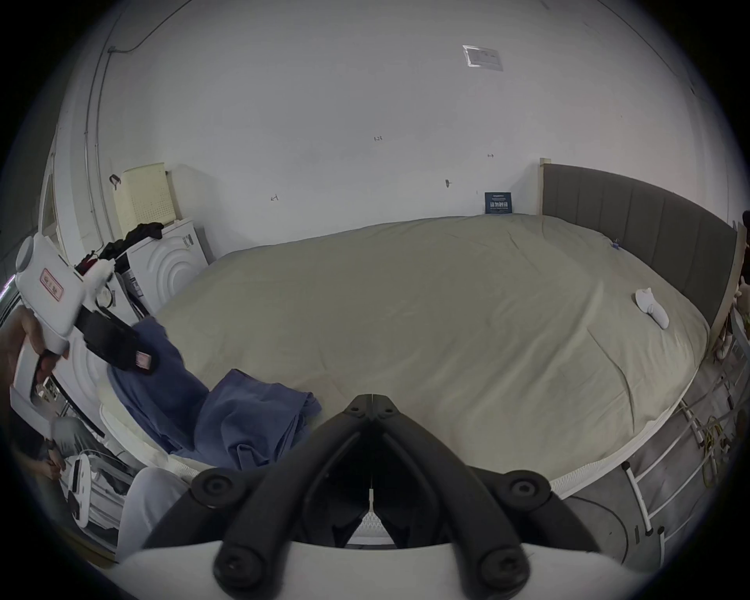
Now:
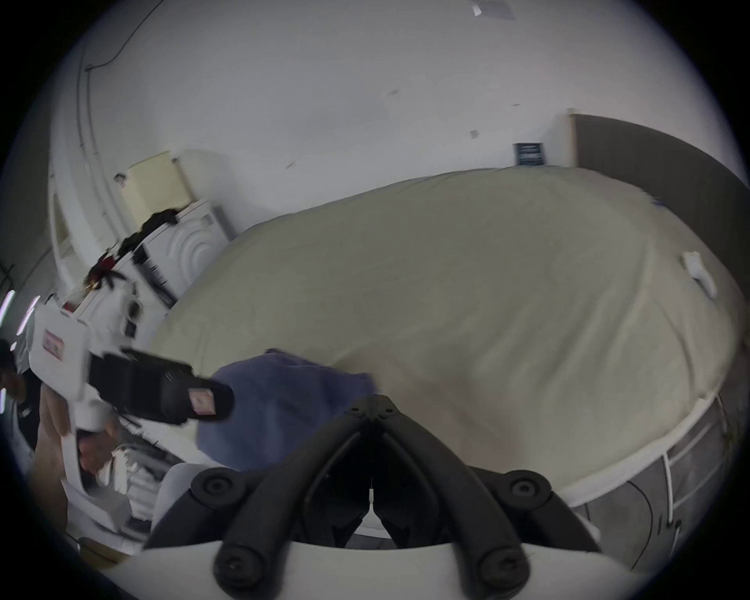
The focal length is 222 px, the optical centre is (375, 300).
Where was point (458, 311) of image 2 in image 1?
[405, 349]
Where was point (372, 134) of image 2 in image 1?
[353, 178]
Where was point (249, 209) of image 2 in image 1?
[229, 236]
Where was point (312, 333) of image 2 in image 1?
[277, 360]
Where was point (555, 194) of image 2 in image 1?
[514, 242]
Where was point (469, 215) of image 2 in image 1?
[429, 262]
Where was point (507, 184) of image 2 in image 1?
[471, 233]
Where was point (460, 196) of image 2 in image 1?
[425, 243]
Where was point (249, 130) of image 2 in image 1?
[240, 158]
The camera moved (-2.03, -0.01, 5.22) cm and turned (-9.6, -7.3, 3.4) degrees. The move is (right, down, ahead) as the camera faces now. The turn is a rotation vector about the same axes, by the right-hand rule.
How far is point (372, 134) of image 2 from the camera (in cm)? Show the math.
Same point in image 1: (353, 178)
Lens distortion: too large to triangulate
Depth by eye ≈ 89.6 cm
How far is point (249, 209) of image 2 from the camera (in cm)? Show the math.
Same point in image 1: (229, 236)
Lens distortion: too large to triangulate
Depth by eye ≈ 121.6 cm
